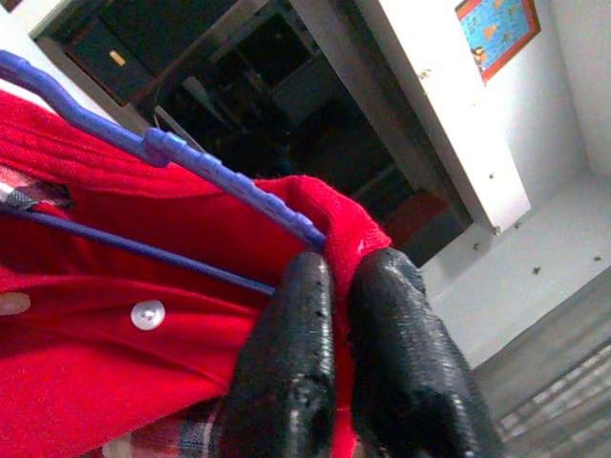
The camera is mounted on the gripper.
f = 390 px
Input: What depth does the camera see the point at column 213, row 176 at? I need it in cm.
Output: About 9.7 cm.
Input: Which one is more in the foreground, the shirt seen at column 344, row 224 or the point at column 57, row 174?
Output: The shirt seen at column 344, row 224.
Input: 20 cm: is the point at column 150, row 246 farther than that from the camera?
Output: No.
Input: Depth estimate for the point at column 239, row 197, please. I need it in cm.
Output: About 9.8 cm.
Input: Work out how far the point at column 150, row 246 is from the point at column 57, row 174. I need it in cm.
Output: About 4.0 cm.
Input: Range to the point at column 397, row 369? I need it in cm.
Output: About 6.1 cm.
